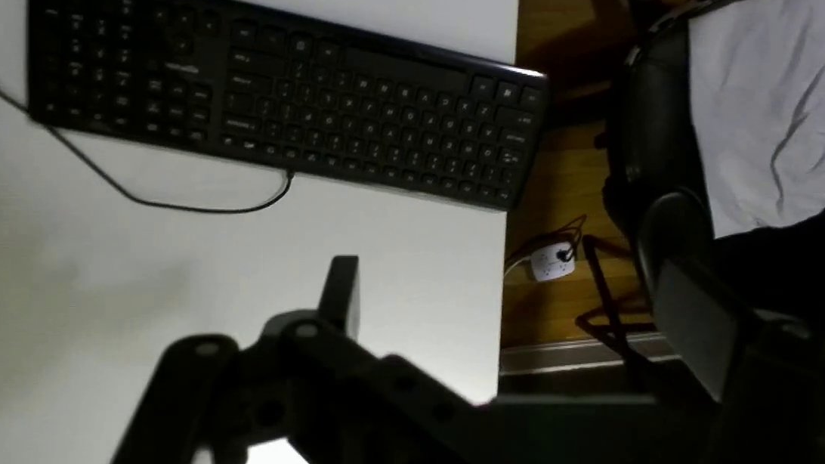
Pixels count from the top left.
<question>Need the black keyboard at (169, 66)'s length. Give it in inches. Number only.</question>
<answer>17.7</answer>
<question>How wide must the gripper open to fit around the black keyboard at (169, 66)? Give it in inches. Number only.</question>
<answer>5.3</answer>
<question>From where this photo was taken, how far away is the black keyboard at (169, 66)? Give it in inches. Number only.</question>
<answer>18.7</answer>
